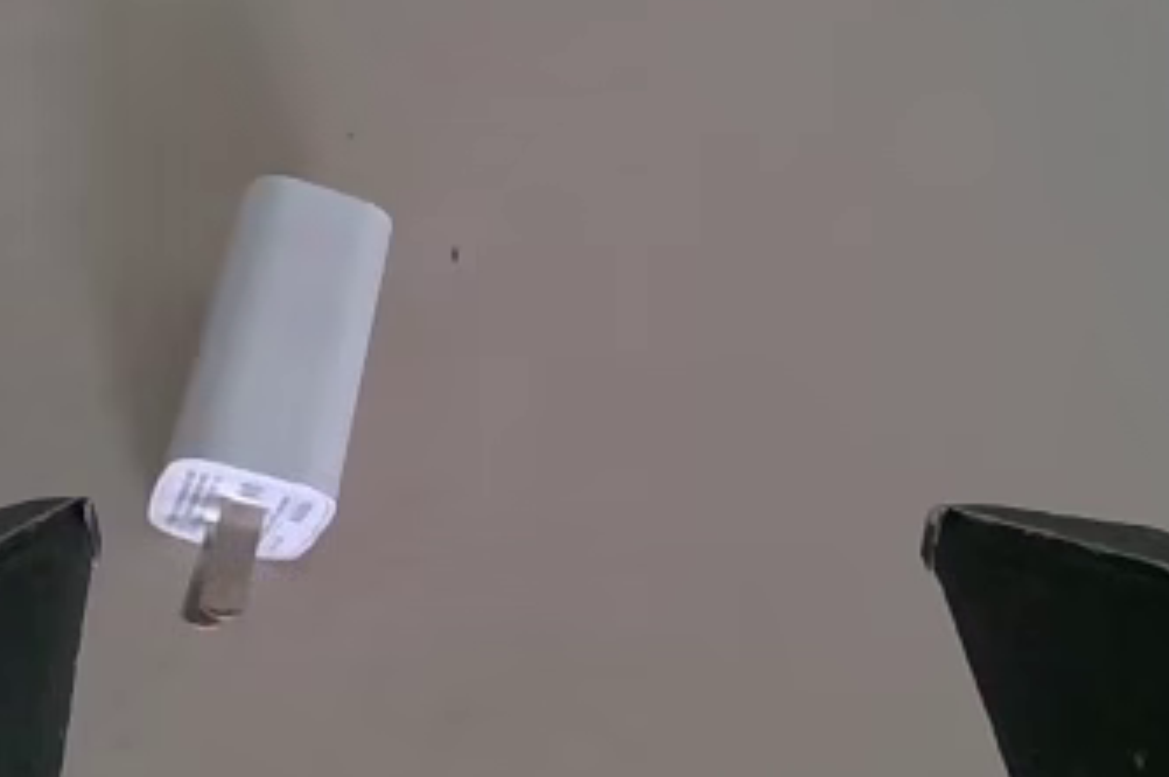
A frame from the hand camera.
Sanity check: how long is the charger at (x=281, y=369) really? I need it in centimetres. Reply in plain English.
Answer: The span of the charger at (x=281, y=369) along its longest direction is 6.8 centimetres.
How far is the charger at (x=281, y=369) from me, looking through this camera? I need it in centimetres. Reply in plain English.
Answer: From where the picture was taken, the charger at (x=281, y=369) is about 19.5 centimetres away.
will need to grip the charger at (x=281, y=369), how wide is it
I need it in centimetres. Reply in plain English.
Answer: A grasp on the charger at (x=281, y=369) requires a jaw opening of about 2.4 centimetres.
